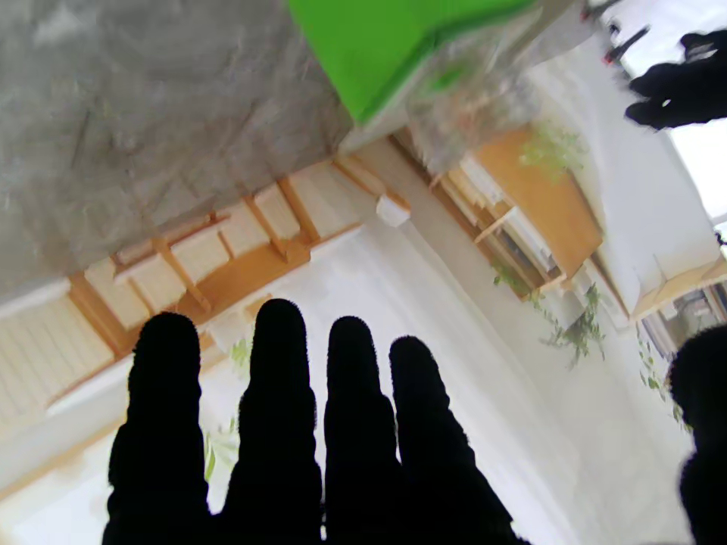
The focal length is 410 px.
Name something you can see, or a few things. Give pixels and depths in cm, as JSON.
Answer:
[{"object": "container", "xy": [387, 45], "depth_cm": 13.7}]

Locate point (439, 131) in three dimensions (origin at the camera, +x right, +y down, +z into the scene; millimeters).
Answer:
(28, -51, 149)

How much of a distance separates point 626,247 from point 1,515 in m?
0.915

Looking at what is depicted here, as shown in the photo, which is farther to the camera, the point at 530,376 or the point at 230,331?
the point at 530,376

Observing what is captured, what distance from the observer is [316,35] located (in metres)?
0.160

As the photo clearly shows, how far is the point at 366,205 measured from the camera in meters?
0.603

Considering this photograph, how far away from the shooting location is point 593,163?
0.775 m

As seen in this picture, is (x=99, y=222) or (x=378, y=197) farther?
(x=378, y=197)

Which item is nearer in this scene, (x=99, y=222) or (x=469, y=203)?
(x=99, y=222)

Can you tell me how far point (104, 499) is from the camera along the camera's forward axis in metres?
0.425

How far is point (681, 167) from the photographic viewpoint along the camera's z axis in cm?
86.1

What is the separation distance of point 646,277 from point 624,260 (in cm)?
5.8

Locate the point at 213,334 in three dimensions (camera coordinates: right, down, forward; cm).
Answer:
(-17.8, 7.4, 49.8)

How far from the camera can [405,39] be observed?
13.1 cm

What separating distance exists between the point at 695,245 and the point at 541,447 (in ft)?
1.882

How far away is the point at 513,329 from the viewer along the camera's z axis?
0.577 m

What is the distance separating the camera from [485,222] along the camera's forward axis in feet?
2.097

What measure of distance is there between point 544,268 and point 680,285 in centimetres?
36.5
